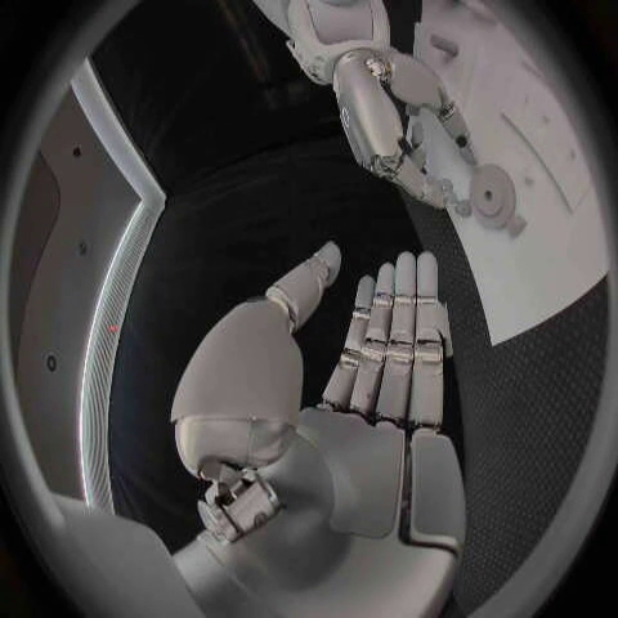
- Please tell me whether point <193, 348> or point <331, 223> is farther from the camera. Tell me briefly.
- Looks like point <331, 223>.
- From where this photo was taken, how far away is point <259, 162> in inches? Tell me briefly.
- Depth: 41.8 in.
- Give me the depth of point <186, 206>. Use inches. Tell me briefly.
- Somewhere near 41.0 in.
- Along the viewing direction, how far away is point <314, 117> in inches? Tell me briefly.
- 36.6 in or so.
